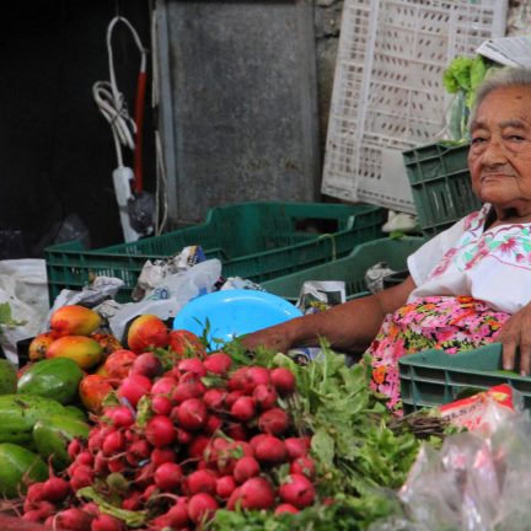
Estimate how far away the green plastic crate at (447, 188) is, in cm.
437.1
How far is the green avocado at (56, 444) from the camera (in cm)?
278.3
